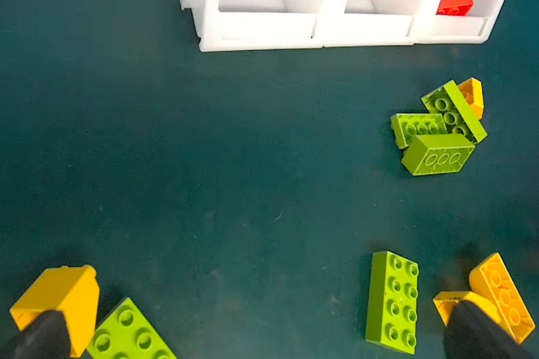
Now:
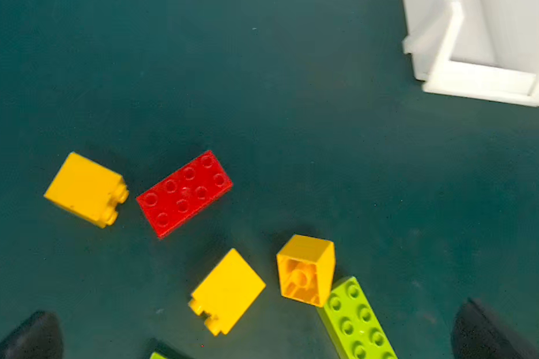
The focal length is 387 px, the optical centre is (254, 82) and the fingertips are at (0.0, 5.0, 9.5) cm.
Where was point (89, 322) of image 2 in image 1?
out of view
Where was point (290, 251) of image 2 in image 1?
[27, 300]
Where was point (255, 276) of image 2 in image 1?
out of view
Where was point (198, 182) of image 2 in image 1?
out of view
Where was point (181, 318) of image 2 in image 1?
out of view
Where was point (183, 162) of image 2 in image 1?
out of view
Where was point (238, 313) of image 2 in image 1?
out of view
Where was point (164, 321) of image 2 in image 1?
out of view
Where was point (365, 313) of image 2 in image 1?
[144, 339]
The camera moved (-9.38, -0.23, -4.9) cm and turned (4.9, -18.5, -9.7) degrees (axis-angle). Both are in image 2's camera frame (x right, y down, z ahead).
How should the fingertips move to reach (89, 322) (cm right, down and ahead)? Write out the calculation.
Same point in image 1: out of view, so can't triangulate
Depth ≈ 25.2 cm
Right of the camera ≈ -10.7 cm
Down from the camera ≈ 14.6 cm
Offset = (right, down, depth) − fingertips = (-10.7, 14.6, 25.2) − (0.0, 5.0, 9.5) = (-10.7, 9.6, 15.7) cm
Between the fingers? no
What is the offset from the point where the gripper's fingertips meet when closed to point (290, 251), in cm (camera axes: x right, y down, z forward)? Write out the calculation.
Same point in image 1: (27, 300)
Lens distortion: small
Corrected for the turn = (27, 300) rotated by (-4.9, 18.5, 9.7) degrees = (134, 284)
Shift in x = 134 − 290 = -156 px
Pixels from centre = 134 − 254 = -120 px
Depth = (focal length × move right − pixels from centre × move ahead) / shift = (387 × (-9.38) − (-120) × (-4.9)) / (-156) = (-3630.06 − 588) / (-156) = -4218.06 / (-156) = 27.0 cm
Right of the camera ≈ 2.6 cm
Down from the camera ≈ 11.1 cm
Offset = (right, down, depth) − fingertips = (2.6, 11.1, 27.0) − (0.0, 5.0, 9.5) = (2.6, 6.1, 17.5) cm
Between the fingers? no
